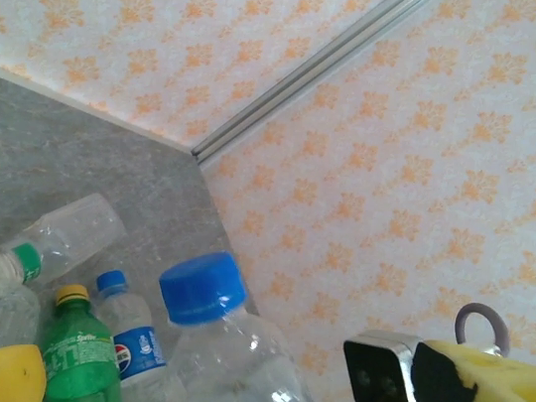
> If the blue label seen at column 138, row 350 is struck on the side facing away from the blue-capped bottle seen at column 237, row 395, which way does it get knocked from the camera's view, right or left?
Right
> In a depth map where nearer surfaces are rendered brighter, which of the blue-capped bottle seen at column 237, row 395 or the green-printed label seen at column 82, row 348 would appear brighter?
The blue-capped bottle
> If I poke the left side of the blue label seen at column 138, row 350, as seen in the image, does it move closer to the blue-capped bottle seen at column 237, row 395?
Yes
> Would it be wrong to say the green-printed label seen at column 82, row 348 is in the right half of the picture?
Yes
